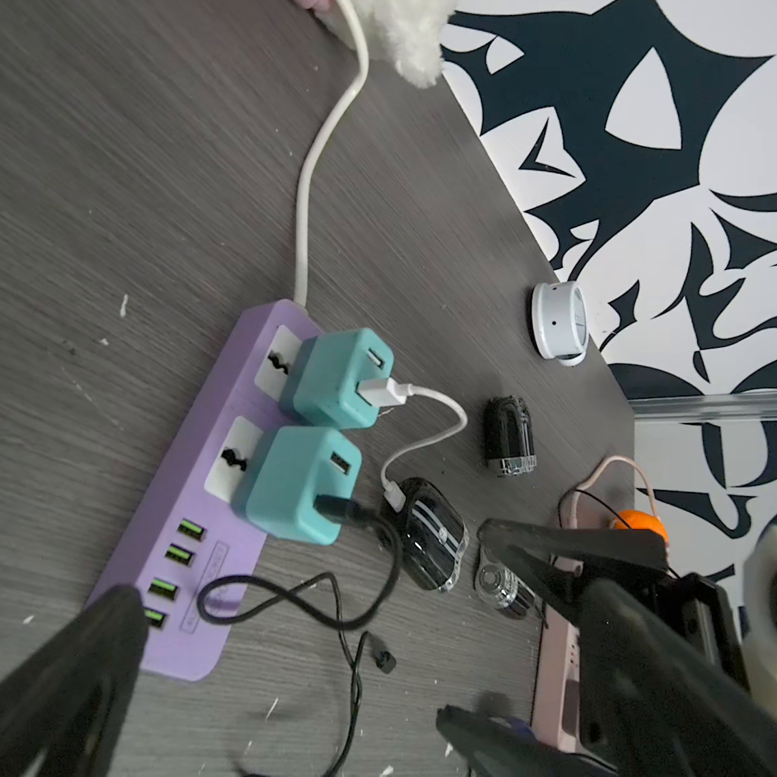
Is the purple power strip on the gripper's right or left side?
Left
How far is the fingertip position from the teal adapter at (x=348, y=357)? Roughly is fine.
About 12 centimeters
Measured only along the gripper's pointing direction, how far away from the fingertips is the purple power strip? Roughly is fine.
About 11 centimeters
